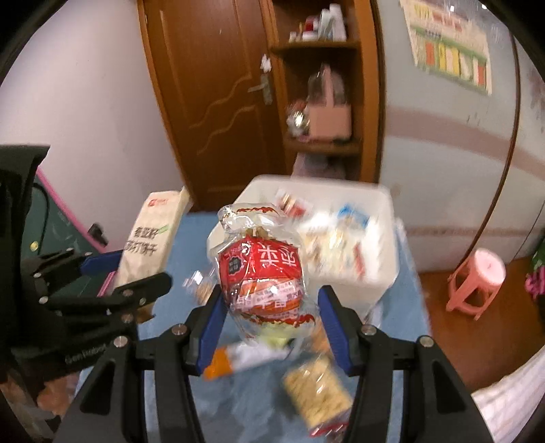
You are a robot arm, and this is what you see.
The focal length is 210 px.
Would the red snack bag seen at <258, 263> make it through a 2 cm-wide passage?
No
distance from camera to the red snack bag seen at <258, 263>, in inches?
4.2 in
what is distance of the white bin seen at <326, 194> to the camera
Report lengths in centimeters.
46.0 cm
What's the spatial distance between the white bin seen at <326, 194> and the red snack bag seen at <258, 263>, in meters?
0.392 m
